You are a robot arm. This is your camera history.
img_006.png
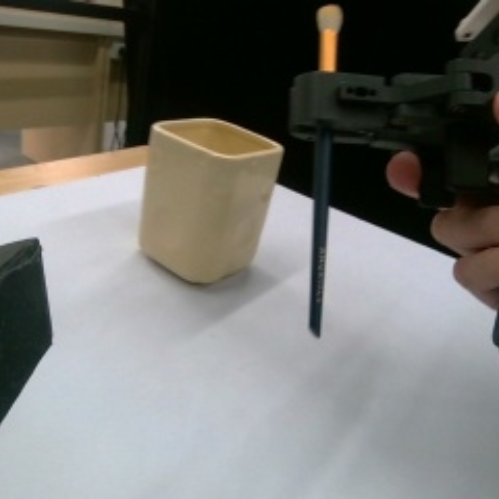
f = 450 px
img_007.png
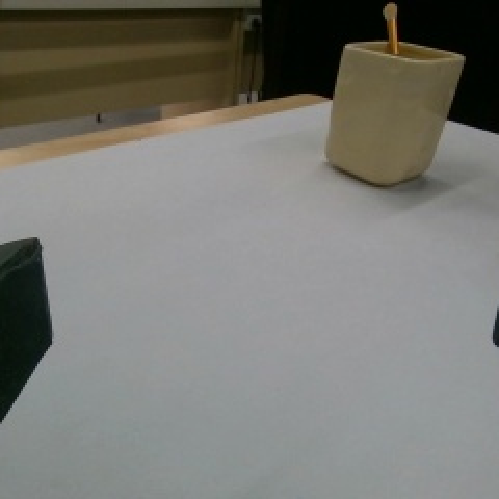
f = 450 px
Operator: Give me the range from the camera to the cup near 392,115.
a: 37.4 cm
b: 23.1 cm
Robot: a
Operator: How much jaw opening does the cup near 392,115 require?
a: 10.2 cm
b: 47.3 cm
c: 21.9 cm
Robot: a
